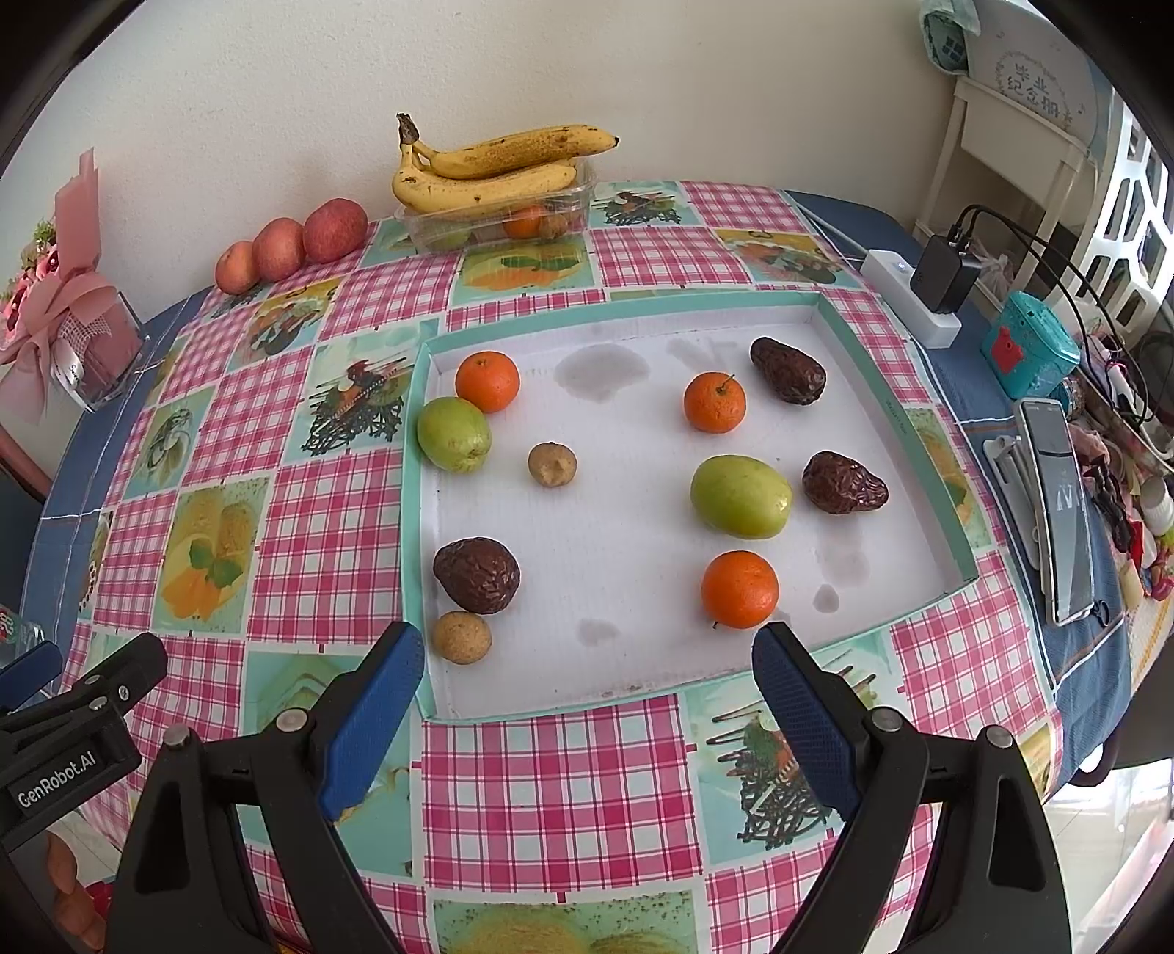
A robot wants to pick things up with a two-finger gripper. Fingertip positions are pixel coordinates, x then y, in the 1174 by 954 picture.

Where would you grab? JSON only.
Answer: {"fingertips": [[837, 558], [843, 451]]}

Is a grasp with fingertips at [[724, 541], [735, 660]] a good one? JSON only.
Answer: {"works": false, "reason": "blocked"}

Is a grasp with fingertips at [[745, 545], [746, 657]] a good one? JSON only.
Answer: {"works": false, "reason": "blocked"}

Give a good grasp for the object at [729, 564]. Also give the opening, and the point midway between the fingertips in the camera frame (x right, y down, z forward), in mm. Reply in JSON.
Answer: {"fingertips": [[690, 557], [776, 638]], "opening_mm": 58, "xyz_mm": [70, 44, 201]}

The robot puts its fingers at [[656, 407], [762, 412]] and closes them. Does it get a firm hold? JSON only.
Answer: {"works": true}

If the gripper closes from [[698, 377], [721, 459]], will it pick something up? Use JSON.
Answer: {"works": true}

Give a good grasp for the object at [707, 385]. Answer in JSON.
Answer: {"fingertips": [[664, 402], [759, 430]]}

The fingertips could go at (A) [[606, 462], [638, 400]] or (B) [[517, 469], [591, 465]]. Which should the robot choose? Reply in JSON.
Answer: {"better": "B", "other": "misses"}

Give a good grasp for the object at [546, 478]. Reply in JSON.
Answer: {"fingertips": [[512, 481], [595, 464]]}

